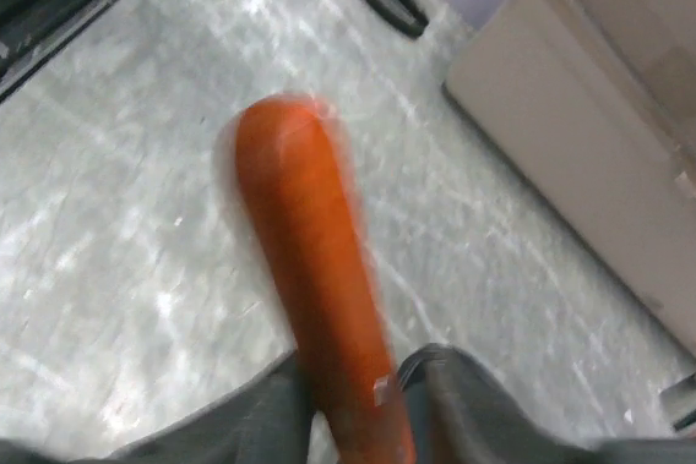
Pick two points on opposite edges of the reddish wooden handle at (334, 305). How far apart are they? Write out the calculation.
Actual span ≈ 1.8 cm
Endpoints: (288, 321), (372, 293)
Span in pixels = sqrt((372 - 288)^2 + (321 - 293)^2) = 89 px
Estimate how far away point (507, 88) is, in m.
0.403
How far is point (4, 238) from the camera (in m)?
0.197
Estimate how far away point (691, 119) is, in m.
0.373
